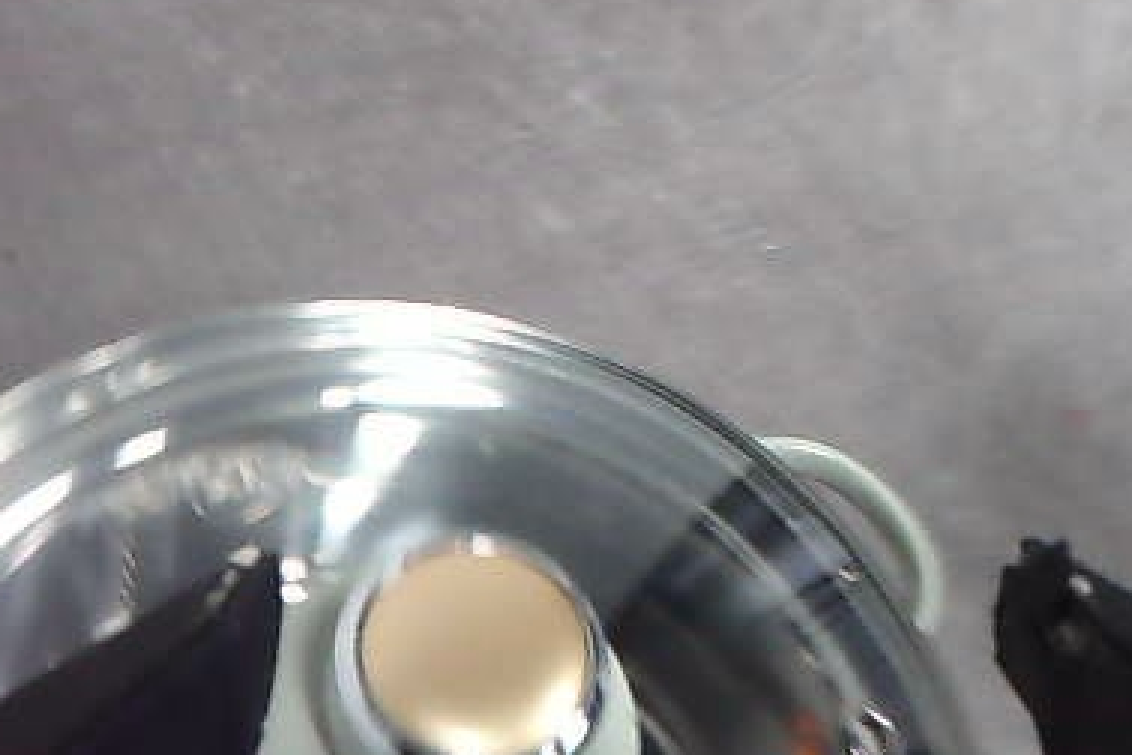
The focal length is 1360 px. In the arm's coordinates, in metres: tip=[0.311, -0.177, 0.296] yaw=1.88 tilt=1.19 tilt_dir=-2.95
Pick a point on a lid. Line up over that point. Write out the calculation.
Lid: pixel (55, 525)
Where the gripper would land: below the image
Error right in the image ≈ -0.088 m
Error up in the image ≈ 0.105 m
Image right, in the arm's axes = (cos(yaw), sin(yaw)) = (cos(1.88), sin(1.88)) = (-0.304, 0.953)
Image up, in the arm's axes = (-sin(yaw), cos(yaw)) = (-0.953, -0.304)
Move = error right · image right + error up · image up = -0.088 · (-0.304, 0.953) + 0.105 · (-0.953, -0.304) = (-0.073, -0.116) m
Target = tip + move = (0.311, -0.177) + (-0.073, -0.116) = (0.238, -0.293) m
Distance to move = √((-0.073)² + (-0.116)²) = 0.137 m
Lined up before the move (within 0.02 m)? 0.137 ≥ 0.02, so no
